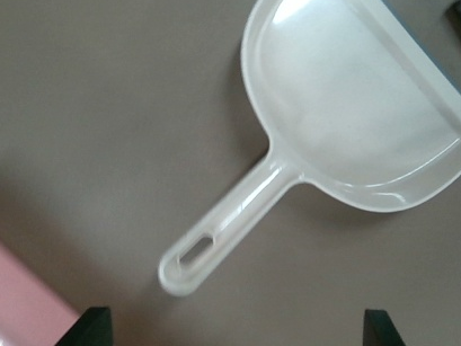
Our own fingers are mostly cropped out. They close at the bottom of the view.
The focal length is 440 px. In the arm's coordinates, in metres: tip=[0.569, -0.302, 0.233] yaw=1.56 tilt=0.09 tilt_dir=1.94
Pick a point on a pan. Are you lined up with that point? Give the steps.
Pan: pixel (365, 123)
Going straight down, the gripper lands at: (233, 239)
Gap right in the picture ≈ 0.121 m
Gap up in the picture ≈ 0.090 m
Picture right, in the arm's axes = (cos(yaw), sin(yaw)) = (cos(1.56), sin(1.56)) = (0.011, 1.000)
Picture up, in the arm's axes = (-sin(yaw), cos(yaw)) = (-1.000, 0.011)
Move = gap right × picture right + gap up × picture up = 0.121 × (0.011, 1.000) + 0.090 × (-1.000, 0.011) = (-0.089, 0.122) m
New position = tip + move = (0.569, -0.302) + (-0.089, 0.122) = (0.480, -0.180) m
Distance to move = √((-0.089)² + 0.122²) = 0.151 m
Lined up (within 0.02 m)? 0.151 ≥ 0.02, so no
